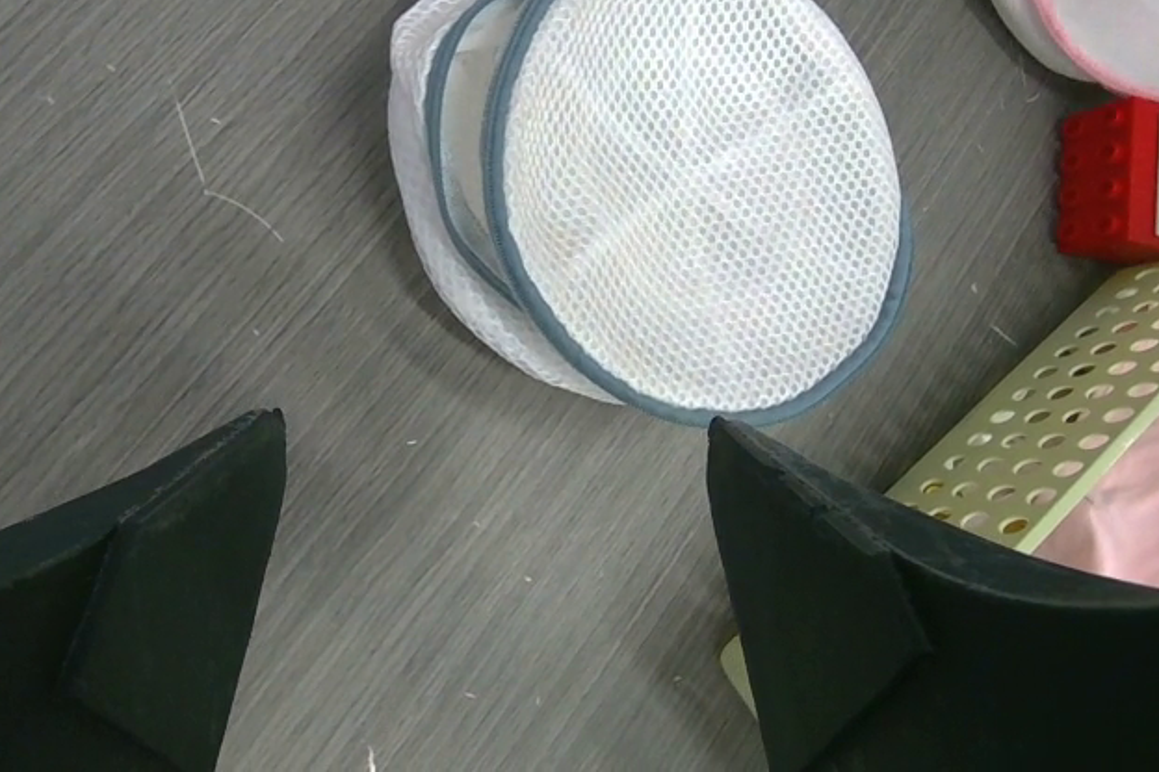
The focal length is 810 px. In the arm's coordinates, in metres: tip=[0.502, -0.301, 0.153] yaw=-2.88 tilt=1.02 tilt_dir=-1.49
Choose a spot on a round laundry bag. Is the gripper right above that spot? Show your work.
Round laundry bag: pixel (647, 160)
Where the gripper would land: (397, 429)
Offset right in the image ≈ 0.074 m
Offset up in the image ≈ 0.086 m
Image right, in the arm's axes = (cos(yaw), sin(yaw)) = (cos(-2.88), sin(-2.88)) = (-0.966, -0.259)
Image up, in the arm's axes = (-sin(yaw), cos(yaw)) = (0.259, -0.966)
Move = offset right * image right + offset up * image up = 0.074 * (-0.966, -0.259) + 0.086 * (0.259, -0.966) = (-0.049, -0.102) m
Goal = tip + move = (0.502, -0.301) + (-0.049, -0.102) = (0.453, -0.403) m
Length of the move = sqrt((-0.049)^2 + (-0.102)^2) = 0.113 m
Lined up (within 0.02 m)? 0.113 >= 0.02, so no
